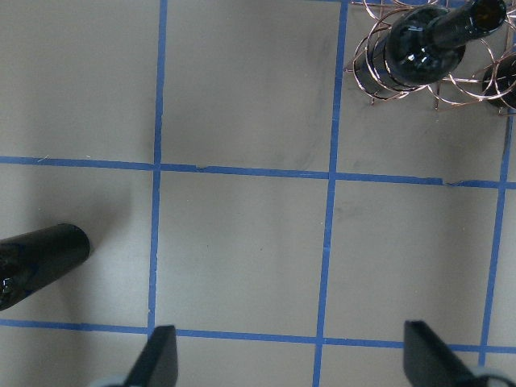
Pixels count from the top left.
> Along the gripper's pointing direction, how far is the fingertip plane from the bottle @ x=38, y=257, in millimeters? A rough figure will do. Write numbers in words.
Two hundred fifty millimetres
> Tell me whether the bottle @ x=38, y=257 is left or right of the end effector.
Left
